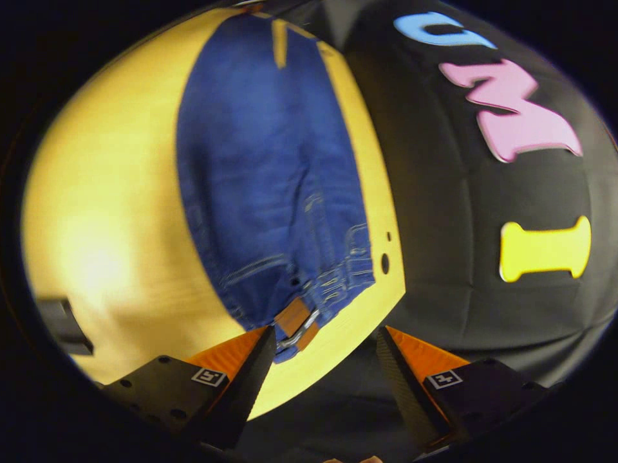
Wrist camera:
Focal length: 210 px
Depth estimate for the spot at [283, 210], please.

about 23.4 cm

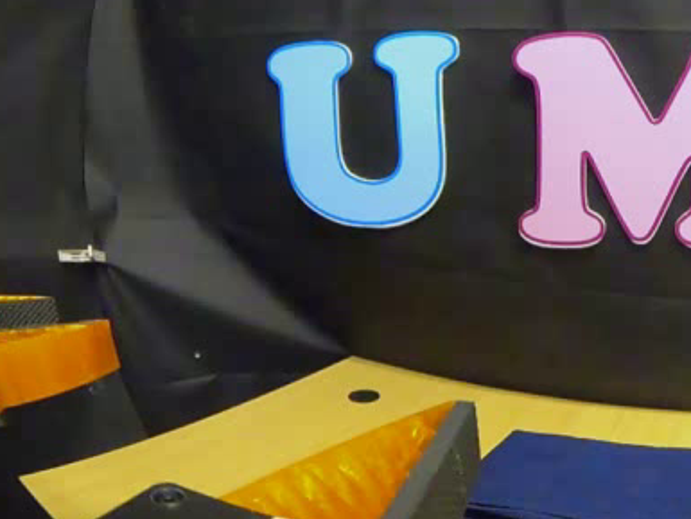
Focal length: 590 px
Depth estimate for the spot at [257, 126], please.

about 94.9 cm

